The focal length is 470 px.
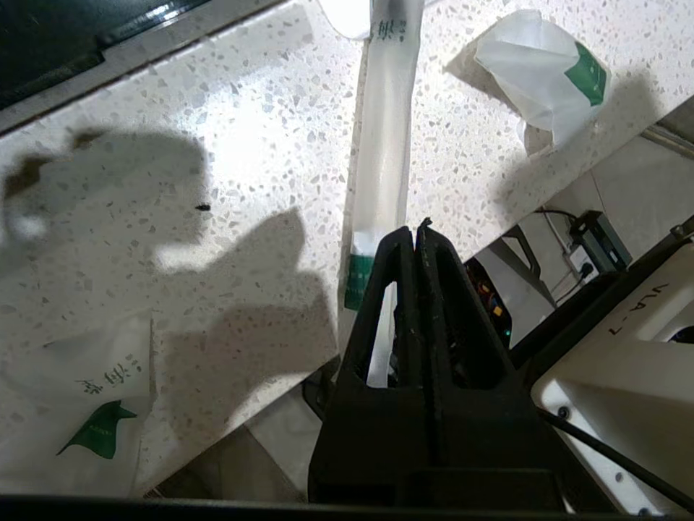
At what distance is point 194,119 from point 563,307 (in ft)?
1.369

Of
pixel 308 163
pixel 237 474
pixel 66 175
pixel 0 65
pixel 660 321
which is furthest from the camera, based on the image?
pixel 237 474

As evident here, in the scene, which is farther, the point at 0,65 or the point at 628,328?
the point at 628,328

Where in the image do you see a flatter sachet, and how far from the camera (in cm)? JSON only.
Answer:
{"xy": [89, 405], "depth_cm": 18.9}

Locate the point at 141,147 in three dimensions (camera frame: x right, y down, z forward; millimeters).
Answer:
(-89, -49, 210)

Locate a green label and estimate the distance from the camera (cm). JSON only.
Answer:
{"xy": [588, 75], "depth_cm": 23.0}

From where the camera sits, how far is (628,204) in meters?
1.422

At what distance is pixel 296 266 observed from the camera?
9.41 inches

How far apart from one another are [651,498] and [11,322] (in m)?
0.408

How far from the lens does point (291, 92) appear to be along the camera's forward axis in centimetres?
22.4

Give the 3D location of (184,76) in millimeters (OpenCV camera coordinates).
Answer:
(-70, -80, 210)

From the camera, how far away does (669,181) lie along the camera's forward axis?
145.3 cm

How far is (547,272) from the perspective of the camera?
139.9 centimetres

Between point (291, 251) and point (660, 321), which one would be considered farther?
point (660, 321)

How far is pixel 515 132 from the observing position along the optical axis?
0.263 m

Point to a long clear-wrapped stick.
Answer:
(385,137)

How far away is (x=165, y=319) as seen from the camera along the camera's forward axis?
0.225m

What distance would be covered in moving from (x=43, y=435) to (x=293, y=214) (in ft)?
0.446

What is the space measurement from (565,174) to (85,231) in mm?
259

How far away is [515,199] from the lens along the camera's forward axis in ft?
0.891
